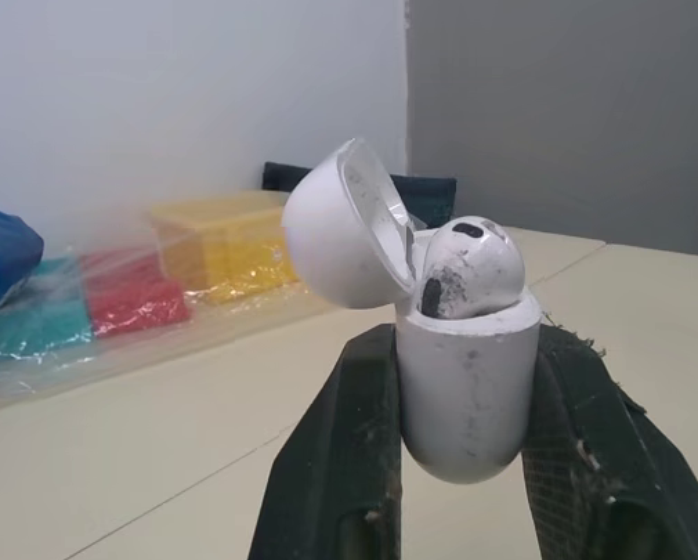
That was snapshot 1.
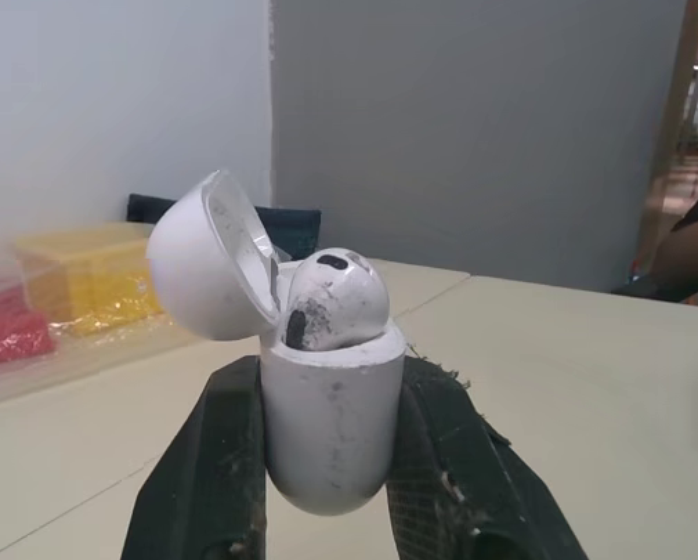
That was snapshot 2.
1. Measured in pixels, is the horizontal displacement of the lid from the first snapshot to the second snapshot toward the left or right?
left
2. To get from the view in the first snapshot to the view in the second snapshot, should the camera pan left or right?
right
